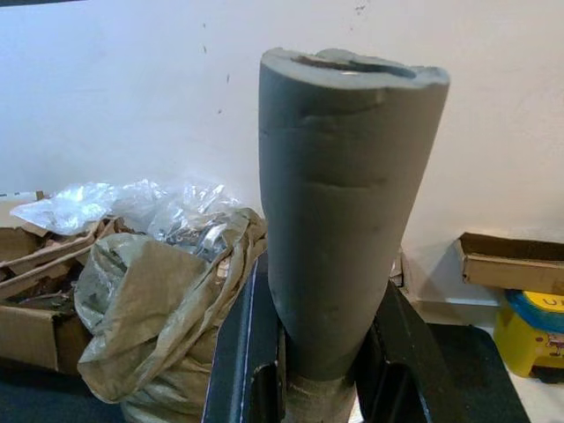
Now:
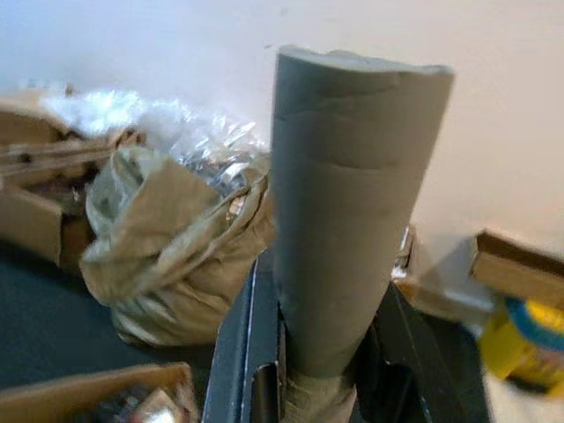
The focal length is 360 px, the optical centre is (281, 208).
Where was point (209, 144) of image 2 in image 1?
[184, 213]
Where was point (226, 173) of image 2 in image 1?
[207, 238]
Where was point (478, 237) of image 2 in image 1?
[461, 240]
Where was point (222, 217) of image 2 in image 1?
[211, 283]
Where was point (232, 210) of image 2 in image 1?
[219, 274]
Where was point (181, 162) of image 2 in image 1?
[162, 237]
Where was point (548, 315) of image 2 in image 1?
[550, 300]
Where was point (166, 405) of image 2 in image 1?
out of view
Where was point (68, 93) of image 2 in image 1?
[39, 196]
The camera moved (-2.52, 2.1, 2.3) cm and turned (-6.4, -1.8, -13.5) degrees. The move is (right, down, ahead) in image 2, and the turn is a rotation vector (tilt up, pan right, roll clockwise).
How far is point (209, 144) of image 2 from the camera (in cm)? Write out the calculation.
Match in image 1: (184, 213)
Lens distortion: small
With the camera's turn undone = (184, 213) rotated by (6.4, 1.8, 13.5) degrees = (201, 152)
Disparity in x = 201 − 209 = -8 px, too small to triangulate
Estimated depth ≈ 104.3 cm
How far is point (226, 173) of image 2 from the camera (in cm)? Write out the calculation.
Match in image 1: (207, 238)
Lens distortion: small
With the camera's turn undone = (207, 238) rotated by (6.4, 1.8, 13.5) degrees = (218, 181)
Disparity in x = 218 − 226 = -8 px, too small to triangulate
Estimated depth ≈ 96.3 cm
